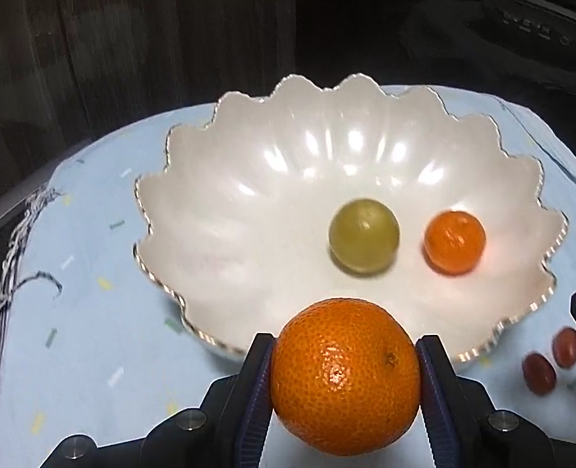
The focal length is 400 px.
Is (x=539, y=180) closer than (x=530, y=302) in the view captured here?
No

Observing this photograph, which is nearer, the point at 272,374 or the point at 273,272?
the point at 272,374

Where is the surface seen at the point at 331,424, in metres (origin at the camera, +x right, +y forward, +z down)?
(0.009, 0.089, 0.045)

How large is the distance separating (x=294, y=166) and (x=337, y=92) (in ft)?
0.262

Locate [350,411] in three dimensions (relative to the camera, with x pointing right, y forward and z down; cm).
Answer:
(1.4, 8.8, 4.2)

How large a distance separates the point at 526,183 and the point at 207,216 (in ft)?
0.780

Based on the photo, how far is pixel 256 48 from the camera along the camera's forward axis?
2.207ft

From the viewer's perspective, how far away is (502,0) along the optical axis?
0.406 m

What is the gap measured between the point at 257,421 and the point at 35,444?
20.4 centimetres

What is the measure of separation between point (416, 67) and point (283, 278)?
0.453 meters

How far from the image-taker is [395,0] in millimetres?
510

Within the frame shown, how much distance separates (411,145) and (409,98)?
1.70 inches

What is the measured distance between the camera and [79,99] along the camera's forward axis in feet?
1.535

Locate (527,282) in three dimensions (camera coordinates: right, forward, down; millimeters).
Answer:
(139, 205, 28)

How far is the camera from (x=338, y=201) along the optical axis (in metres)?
0.326

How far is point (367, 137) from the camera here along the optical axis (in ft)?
1.143

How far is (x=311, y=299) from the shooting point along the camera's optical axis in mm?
261

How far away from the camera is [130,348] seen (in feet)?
0.801

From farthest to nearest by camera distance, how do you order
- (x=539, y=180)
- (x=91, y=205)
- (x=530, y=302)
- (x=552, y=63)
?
(x=552, y=63) > (x=91, y=205) > (x=539, y=180) > (x=530, y=302)

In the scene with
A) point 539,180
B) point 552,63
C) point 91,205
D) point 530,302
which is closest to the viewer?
point 530,302

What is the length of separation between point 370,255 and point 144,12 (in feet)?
1.516

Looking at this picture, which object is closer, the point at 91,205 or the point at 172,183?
the point at 172,183

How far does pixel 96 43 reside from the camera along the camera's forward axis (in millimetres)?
444
